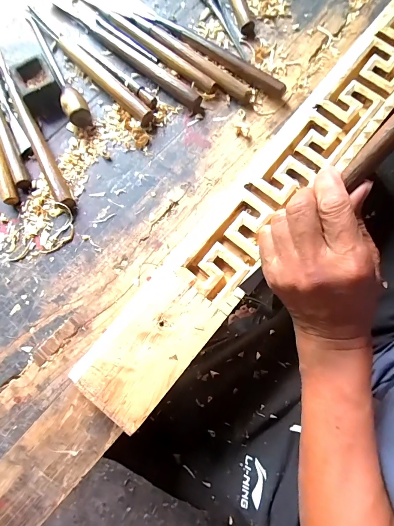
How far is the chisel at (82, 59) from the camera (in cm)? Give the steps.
Opposite edges: (26, 16), (149, 127)
Actual size ≈ 20.5 cm
Size in pixels = √((149 − 26)² + (127 − 16)²) = 166 px
Focal length ≈ 300 px
Distance = focal length × actual size / size in pixels = 300 × 20.5 / 166 = 37.0 cm
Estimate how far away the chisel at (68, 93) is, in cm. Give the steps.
Opposite edges: (26, 18), (92, 124)
Actual size ≈ 15.4 cm
Size in pixels = √((92 − 26)² + (124 − 18)²) = 125 px
Distance = focal length × actual size / size in pixels = 300 × 15.4 / 125 = 37.0 cm
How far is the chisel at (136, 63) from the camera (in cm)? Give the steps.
Opposite edges: (58, 0), (202, 110)
Actual size ≈ 22.6 cm
Size in pixels = √((202 − 58)² + (110 − 0)²) = 181 px
Distance = focal length × actual size / size in pixels = 300 × 22.6 / 181 = 37.5 cm
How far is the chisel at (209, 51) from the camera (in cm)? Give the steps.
Opposite edges: (155, 17), (283, 94)
Actual size ≈ 18.4 cm
Size in pixels = √((283 − 155)² + (94 − 17)²) = 149 px
Distance = focal length × actual size / size in pixels = 300 × 18.4 / 149 = 37.0 cm
